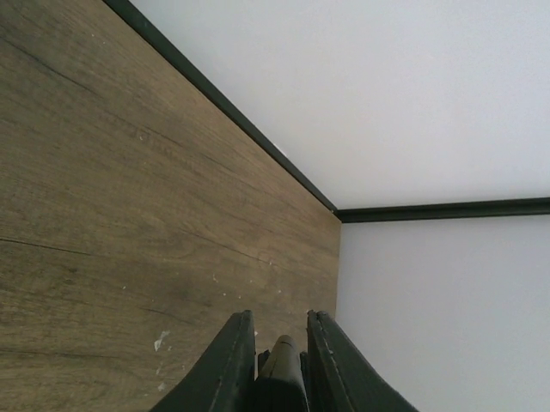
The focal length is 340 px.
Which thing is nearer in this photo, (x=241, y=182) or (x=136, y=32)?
(x=136, y=32)

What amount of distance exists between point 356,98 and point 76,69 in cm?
32.7

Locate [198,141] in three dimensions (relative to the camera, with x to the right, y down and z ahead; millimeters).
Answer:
(-96, -82, 405)

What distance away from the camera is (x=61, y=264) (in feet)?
0.847

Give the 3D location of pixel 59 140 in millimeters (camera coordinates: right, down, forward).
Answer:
(-173, -54, 264)

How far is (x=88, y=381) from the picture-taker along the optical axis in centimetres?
27.1

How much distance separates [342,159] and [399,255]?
0.305 metres

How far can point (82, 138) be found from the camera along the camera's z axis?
279 mm

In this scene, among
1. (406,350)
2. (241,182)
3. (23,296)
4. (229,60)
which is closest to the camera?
(23,296)

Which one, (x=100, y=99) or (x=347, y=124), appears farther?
(x=347, y=124)

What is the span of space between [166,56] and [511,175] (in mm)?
601

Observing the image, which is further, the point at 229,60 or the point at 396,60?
the point at 229,60

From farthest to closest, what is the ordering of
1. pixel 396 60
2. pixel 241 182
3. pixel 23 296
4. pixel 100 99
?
pixel 241 182 → pixel 396 60 → pixel 100 99 → pixel 23 296

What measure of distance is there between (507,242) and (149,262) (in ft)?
2.295

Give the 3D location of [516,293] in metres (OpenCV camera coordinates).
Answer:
(0.465, 0.167, 0.652)

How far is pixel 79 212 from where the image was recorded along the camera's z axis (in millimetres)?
274

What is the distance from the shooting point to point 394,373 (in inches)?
27.50

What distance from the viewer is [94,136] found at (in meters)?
0.289

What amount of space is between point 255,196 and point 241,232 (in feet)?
0.220

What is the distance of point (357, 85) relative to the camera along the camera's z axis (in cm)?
43.0

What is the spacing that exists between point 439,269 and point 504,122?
0.371 metres

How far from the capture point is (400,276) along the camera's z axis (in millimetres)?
764

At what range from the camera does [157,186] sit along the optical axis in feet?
1.135
